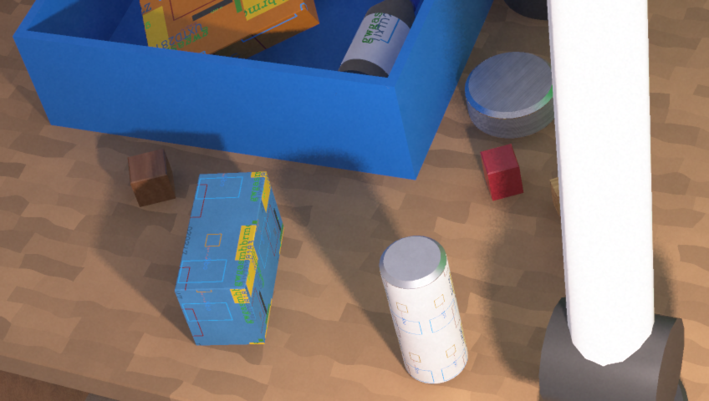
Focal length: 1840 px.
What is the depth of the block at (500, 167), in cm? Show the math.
Actual span ≈ 4.5 cm
Edges: (495, 148), (508, 197)
Apparent span = sqrt((508 - 495)^2 + (197 - 148)^2) = 51 px
Distance = focal length * actual span / apparent span = 1840 * 4.5 / 51 = 162.4 cm
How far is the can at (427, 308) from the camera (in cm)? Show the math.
Actual span ≈ 5.1 cm
Edges: (392, 317), (455, 302)
Apparent span = sqrt((455 - 392)^2 + (317 - 302)^2) = 65 px
Distance = focal length * actual span / apparent span = 1840 * 5.1 / 65 = 144.4 cm
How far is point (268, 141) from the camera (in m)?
1.692
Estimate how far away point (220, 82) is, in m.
1.650
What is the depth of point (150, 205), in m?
1.697
